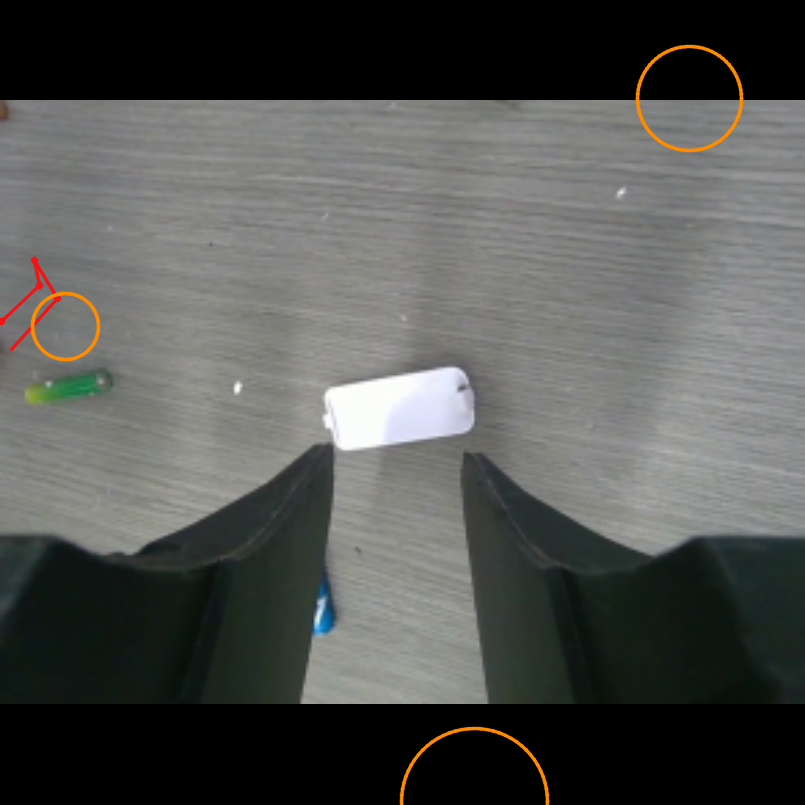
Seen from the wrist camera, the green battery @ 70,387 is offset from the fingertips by 15.6 cm left.
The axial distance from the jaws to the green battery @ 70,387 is 7.0 cm.
